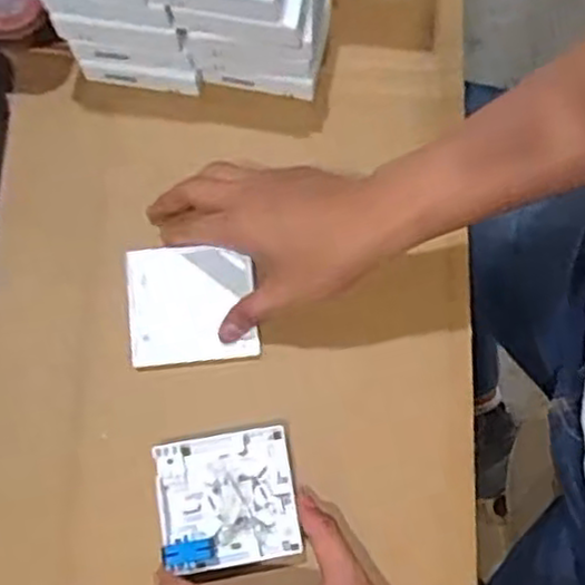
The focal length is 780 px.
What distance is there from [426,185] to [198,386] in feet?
0.684

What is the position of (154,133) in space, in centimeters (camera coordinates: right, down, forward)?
(-10.1, -11.6, 63.5)

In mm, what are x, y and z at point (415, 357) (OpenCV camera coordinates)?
(88, 47, 552)

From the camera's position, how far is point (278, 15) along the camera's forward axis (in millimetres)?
553

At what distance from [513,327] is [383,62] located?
238mm

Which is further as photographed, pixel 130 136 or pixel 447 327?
pixel 130 136

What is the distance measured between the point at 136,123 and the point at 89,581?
33.8 centimetres

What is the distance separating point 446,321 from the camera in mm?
555

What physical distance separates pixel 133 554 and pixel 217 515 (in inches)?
2.53

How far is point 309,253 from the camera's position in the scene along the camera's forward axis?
49.9 cm

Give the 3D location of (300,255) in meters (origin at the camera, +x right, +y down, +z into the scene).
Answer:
(0.006, -0.022, 0.504)

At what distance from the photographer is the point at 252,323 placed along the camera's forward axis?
21.51 inches

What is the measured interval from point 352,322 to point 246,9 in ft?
0.716

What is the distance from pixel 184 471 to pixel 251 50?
30.2cm

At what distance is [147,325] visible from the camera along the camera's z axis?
57.0 cm

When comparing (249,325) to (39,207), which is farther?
(39,207)

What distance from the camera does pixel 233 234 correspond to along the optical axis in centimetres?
53.1

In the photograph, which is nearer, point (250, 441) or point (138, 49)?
point (250, 441)

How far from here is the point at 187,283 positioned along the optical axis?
582 millimetres

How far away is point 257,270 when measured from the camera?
0.527 metres

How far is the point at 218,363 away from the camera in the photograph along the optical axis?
21.80 inches
